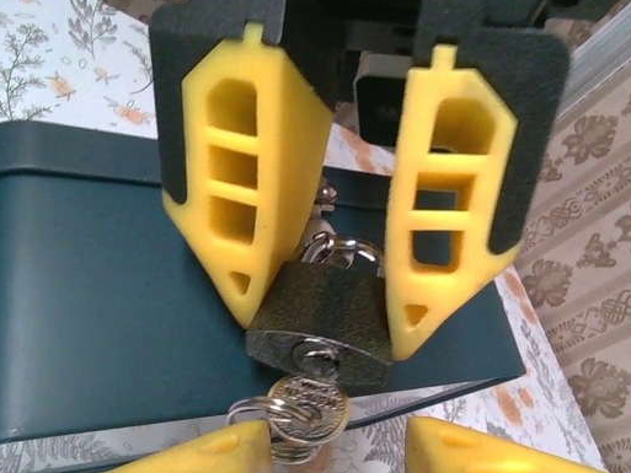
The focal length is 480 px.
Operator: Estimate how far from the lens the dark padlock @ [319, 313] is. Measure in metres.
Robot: 0.099 m
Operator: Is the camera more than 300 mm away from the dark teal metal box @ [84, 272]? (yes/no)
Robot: No
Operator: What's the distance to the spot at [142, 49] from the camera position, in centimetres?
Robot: 40.6 cm
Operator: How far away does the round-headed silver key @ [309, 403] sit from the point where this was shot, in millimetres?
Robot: 103 mm
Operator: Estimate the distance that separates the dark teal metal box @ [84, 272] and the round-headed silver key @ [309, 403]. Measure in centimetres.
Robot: 5.7 cm
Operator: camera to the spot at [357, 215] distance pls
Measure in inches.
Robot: 6.2 in
